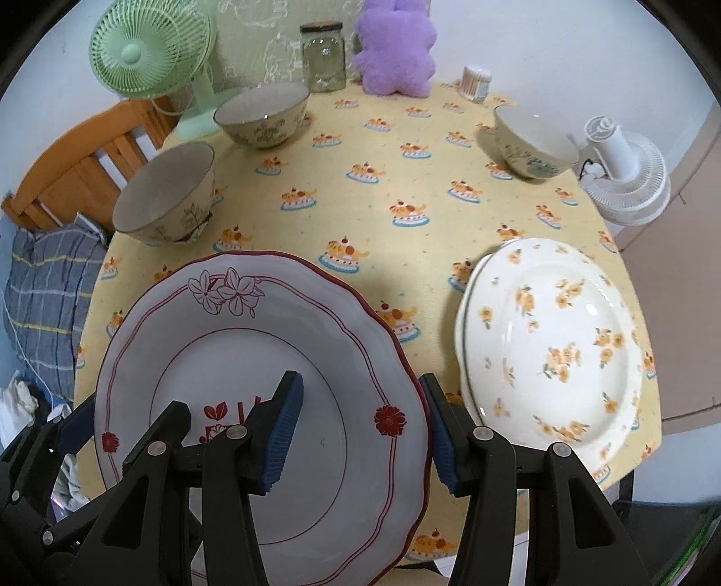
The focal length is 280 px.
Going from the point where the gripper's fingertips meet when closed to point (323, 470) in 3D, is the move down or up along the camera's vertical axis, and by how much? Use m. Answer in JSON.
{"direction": "down", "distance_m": 0.036}

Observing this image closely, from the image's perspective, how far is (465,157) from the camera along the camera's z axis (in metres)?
0.307

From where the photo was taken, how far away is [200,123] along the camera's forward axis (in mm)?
338

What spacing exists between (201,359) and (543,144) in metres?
0.457

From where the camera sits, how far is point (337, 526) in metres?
0.093

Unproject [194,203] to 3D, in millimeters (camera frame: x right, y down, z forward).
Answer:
(-146, -94, 203)

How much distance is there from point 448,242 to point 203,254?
0.799 feet

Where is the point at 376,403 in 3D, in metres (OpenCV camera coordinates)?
(0.007, 0.035, 0.100)

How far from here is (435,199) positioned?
273 mm

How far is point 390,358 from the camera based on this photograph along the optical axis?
100 millimetres

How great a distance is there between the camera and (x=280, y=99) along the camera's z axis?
29.1 centimetres

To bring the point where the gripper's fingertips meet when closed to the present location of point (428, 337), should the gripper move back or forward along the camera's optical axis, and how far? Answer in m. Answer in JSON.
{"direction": "forward", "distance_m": 0.086}

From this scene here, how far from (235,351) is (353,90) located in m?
0.489

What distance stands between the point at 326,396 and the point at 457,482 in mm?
72

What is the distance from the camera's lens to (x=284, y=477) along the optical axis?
111mm

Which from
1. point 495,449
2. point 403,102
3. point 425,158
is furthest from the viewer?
point 403,102

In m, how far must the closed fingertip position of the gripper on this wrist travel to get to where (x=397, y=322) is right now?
0.099

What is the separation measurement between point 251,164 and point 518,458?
0.378 m

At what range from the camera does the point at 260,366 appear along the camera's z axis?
12.8 centimetres

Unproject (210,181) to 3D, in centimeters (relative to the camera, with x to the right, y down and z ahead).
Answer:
(-13.7, -11.8, 21.2)

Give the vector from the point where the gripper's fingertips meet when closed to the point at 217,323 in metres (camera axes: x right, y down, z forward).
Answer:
(-0.074, -0.029, 0.002)

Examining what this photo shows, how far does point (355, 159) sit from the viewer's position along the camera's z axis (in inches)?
11.77

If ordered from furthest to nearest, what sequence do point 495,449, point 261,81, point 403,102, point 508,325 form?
point 261,81 > point 403,102 > point 508,325 > point 495,449

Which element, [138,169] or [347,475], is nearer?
[347,475]

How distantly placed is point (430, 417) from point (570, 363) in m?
0.195

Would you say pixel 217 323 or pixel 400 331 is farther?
pixel 400 331

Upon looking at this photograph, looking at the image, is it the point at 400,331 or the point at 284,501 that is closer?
the point at 284,501
